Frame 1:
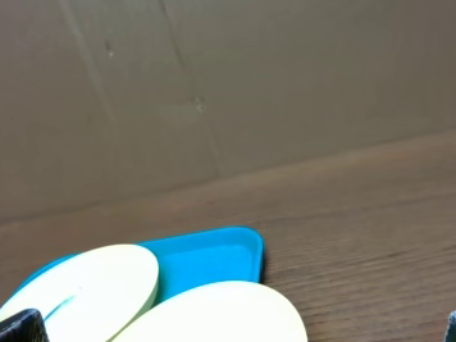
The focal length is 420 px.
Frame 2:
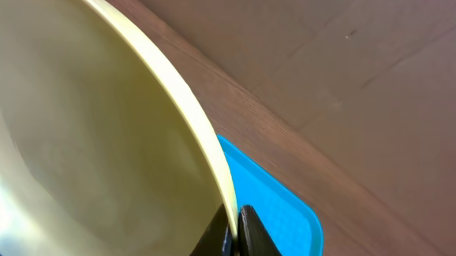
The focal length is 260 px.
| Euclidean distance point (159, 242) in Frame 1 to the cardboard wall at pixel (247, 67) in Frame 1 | 26.7 cm |
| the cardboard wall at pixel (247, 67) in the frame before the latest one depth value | 58.0 cm |
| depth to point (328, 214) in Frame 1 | 46.8 cm |
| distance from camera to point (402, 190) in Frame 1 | 46.5 cm |
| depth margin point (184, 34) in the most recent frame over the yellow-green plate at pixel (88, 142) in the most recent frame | 42.4 cm |
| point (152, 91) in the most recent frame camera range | 9.7 cm |
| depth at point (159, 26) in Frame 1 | 58.0 cm |
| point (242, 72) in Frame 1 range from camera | 58.5 cm |
